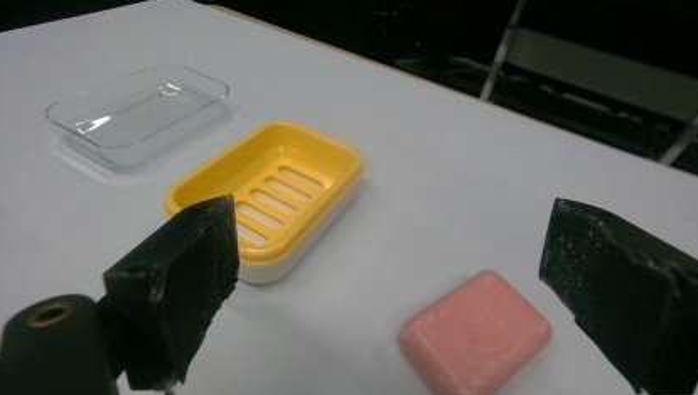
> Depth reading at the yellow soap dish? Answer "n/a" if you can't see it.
~28.0 cm
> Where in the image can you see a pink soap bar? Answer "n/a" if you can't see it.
(x=476, y=343)
